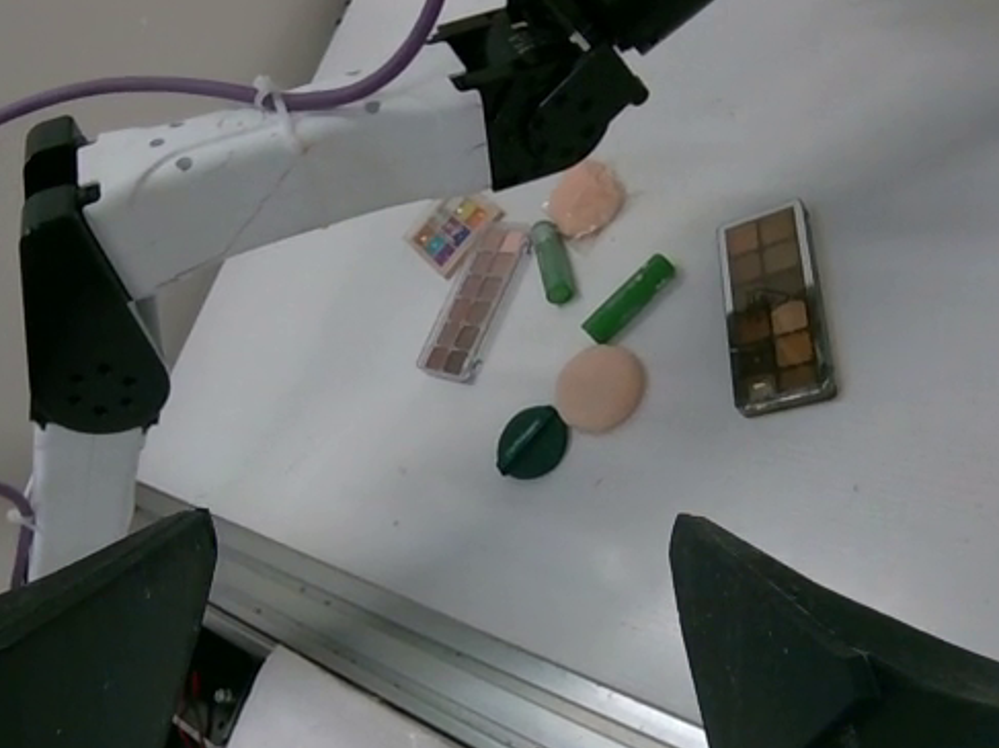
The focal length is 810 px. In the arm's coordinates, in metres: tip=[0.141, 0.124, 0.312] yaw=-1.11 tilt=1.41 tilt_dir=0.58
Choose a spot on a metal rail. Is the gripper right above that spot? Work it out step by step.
Metal rail: at (472, 658)
Going straight down, the gripper lands at: (859, 728)
Offset right in the image ≈ -0.219 m
Offset up in the image ≈ 0.061 m
Image right, in the arm's axes = (cos(yaw), sin(yaw)) = (cos(-1.11), sin(-1.11)) = (0.445, -0.896)
Image up, in the arm's axes = (-sin(yaw), cos(yaw)) = (0.896, 0.445)
Move = offset right × image right + offset up × image up = -0.219 × (0.445, -0.896) + 0.061 × (0.896, 0.445) = (-0.043, 0.223) m
New position = tip + move = (0.141, 0.124) + (-0.043, 0.223) = (0.098, 0.347) m
Distance to move = √((-0.043)² + 0.223²) = 0.227 m
Lined up (within 0.02 m)? 0.227 ≥ 0.02, so no
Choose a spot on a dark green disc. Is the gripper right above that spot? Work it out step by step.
Dark green disc: at (530, 441)
Going straight down, the gripper lands at: (859, 728)
Offset right in the image ≈ -0.161 m
Offset up in the image ≈ 0.189 m
Image right, in the arm's axes = (cos(yaw), sin(yaw)) = (cos(-1.11), sin(-1.11)) = (0.445, -0.896)
Image up, in the arm's axes = (-sin(yaw), cos(yaw)) = (0.896, 0.445)
Move = offset right × image right + offset up × image up = -0.161 × (0.445, -0.896) + 0.189 × (0.896, 0.445) = (0.098, 0.228) m
New position = tip + move = (0.141, 0.124) + (0.098, 0.228) = (0.239, 0.352) m
Distance to move = √(0.098² + 0.228²) = 0.248 m
Lined up (within 0.02 m)? 0.248 ≥ 0.02, so no
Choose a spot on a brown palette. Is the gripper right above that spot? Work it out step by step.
Brown palette: at (774, 308)
Going straight down, the gripper lands at: (859, 728)
Offset right in the image ≈ 0.003 m
Offset up in the image ≈ 0.226 m
Image right, in the arm's axes = (cos(yaw), sin(yaw)) = (cos(-1.11), sin(-1.11)) = (0.445, -0.896)
Image up, in the arm's axes = (-sin(yaw), cos(yaw)) = (0.896, 0.445)
Move = offset right × image right + offset up × image up = 0.003 × (0.445, -0.896) + 0.226 × (0.896, 0.445) = (0.204, 0.098) m
New position = tip + move = (0.141, 0.124) + (0.204, 0.098) = (0.345, 0.222) m
Distance to move = √(0.204² + 0.098²) = 0.226 m
Lined up (within 0.02 m)? 0.226 ≥ 0.02, so no
